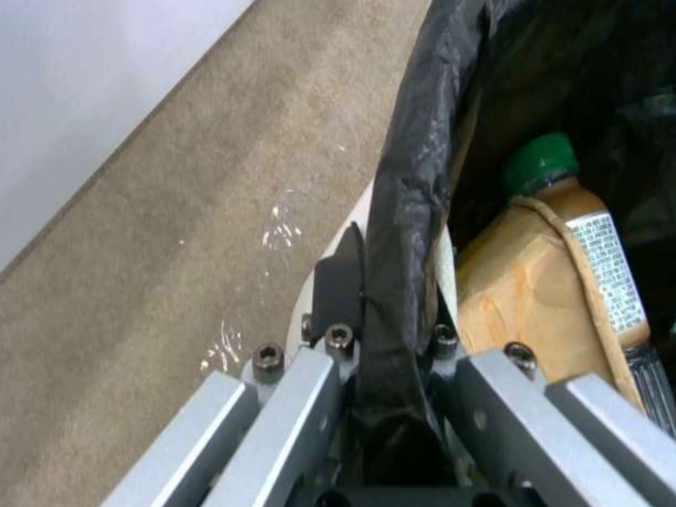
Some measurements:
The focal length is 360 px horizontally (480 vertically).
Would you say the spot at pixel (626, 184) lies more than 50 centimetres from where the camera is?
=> nope
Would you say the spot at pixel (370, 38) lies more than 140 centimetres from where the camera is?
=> nope
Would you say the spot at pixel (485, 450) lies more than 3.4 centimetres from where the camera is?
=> yep
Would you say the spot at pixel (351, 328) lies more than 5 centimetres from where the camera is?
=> yep
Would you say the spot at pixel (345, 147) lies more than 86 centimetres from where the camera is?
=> nope
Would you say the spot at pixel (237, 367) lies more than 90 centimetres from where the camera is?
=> nope
